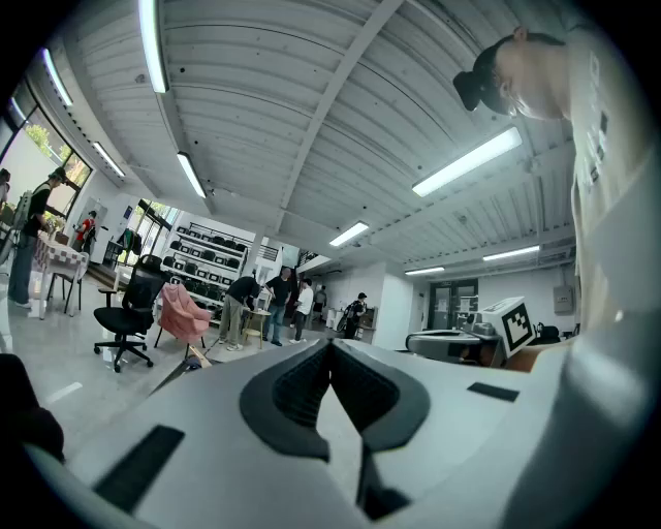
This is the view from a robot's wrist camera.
Input: Estimate the distance from the camera to the surface at x=358, y=133. A rough figure will do.
Output: about 5 ft
Input: Check which of the surface at x=190, y=280 and the surface at x=338, y=297 is farther from the camera.
Output: the surface at x=338, y=297
Input: Depth reading at the surface at x=394, y=225? A rough figure will do.
Output: about 10 ft
Input: For the surface at x=355, y=211 and the surface at x=370, y=327, whose distance to the camera is larger?
Output: the surface at x=370, y=327
Input: Compute the depth of the surface at x=335, y=267 in camera coordinates. A rough figure will do.
Output: about 19 ft
Input: The surface at x=394, y=225 from the surface at x=355, y=211, distance? A rough figure will do.
Output: about 3 ft
Input: Quick check: how far is the surface at x=335, y=267 from the surface at x=370, y=327? A rough figure will do.
Output: about 8 ft
Input: How long would a straight line from the surface at x=358, y=133 to the surface at x=190, y=280 be? A rough figure will do.
Output: about 14 ft
